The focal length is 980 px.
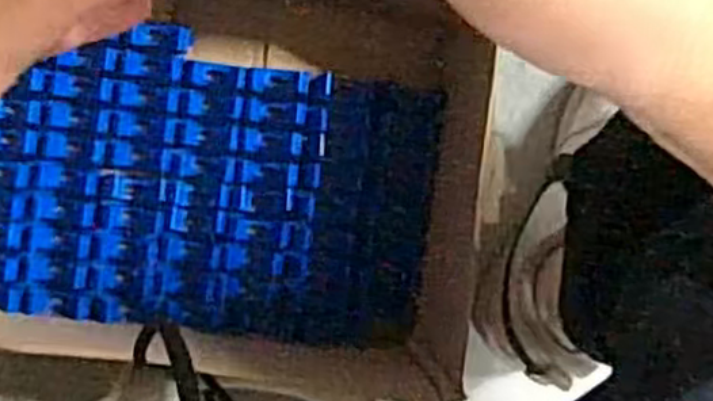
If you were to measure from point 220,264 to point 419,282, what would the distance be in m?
0.12

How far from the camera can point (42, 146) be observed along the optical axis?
55.6 centimetres

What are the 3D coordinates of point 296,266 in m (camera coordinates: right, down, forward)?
(-0.037, 0.040, 0.596)

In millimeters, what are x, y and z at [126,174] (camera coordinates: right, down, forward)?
(-138, -16, 579)

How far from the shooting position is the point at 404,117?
1.937 feet

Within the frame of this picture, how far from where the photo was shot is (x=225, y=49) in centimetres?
61.0

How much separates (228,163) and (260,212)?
36 mm

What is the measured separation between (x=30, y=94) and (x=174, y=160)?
9.4 cm

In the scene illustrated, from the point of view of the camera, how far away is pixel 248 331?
1.948 feet

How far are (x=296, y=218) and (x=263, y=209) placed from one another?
21 mm

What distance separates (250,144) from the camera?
0.59m

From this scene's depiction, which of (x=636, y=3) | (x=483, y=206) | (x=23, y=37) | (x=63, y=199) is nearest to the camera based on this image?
(x=23, y=37)

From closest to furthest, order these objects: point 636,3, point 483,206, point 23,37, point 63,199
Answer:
point 23,37, point 636,3, point 483,206, point 63,199

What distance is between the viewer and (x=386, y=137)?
0.59 m

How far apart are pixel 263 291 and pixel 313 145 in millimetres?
94

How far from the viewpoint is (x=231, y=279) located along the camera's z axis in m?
0.59

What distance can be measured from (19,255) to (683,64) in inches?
18.19

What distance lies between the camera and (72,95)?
57.2 centimetres

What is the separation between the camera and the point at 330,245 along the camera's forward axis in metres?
0.60

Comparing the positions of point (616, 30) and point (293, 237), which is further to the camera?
point (293, 237)

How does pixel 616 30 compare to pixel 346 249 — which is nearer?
pixel 616 30

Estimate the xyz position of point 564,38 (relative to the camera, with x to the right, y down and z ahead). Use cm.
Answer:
(3.4, -2.7, 16.5)
